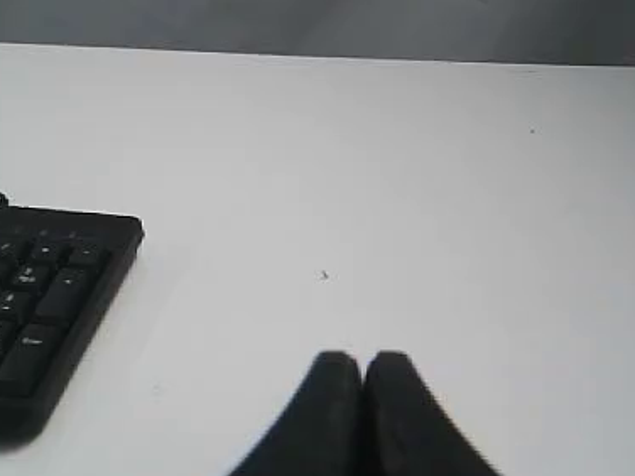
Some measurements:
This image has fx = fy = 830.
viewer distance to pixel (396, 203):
18.8 inches
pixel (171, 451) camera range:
12.9 inches
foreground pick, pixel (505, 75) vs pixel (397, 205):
pixel (397, 205)
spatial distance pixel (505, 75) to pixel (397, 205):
8.4 inches
